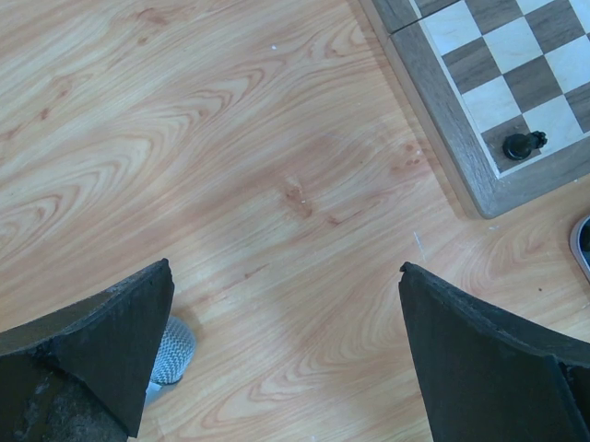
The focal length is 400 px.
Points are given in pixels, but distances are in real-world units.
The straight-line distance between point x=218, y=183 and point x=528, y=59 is 23 cm.
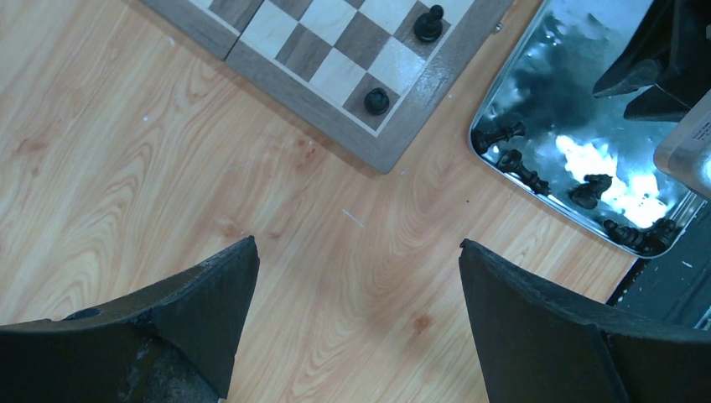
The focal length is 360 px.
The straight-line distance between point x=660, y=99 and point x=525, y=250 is 14 cm.
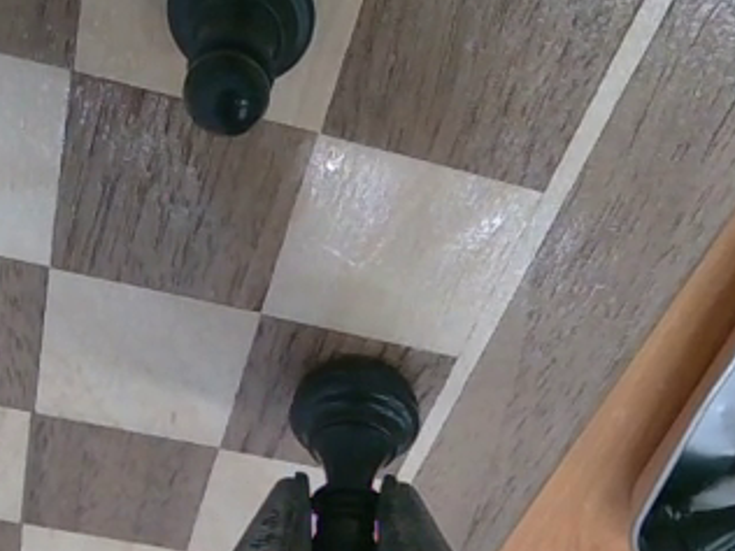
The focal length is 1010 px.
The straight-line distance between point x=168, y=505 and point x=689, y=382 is 10 cm.
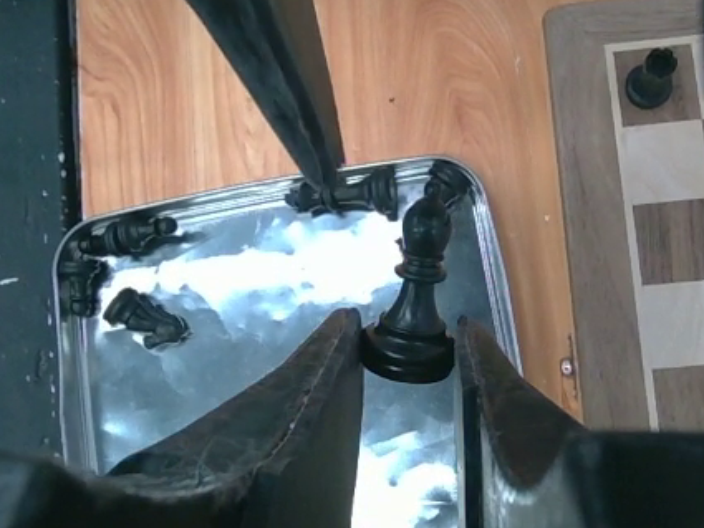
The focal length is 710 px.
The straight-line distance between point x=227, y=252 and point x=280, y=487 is 24 cm.
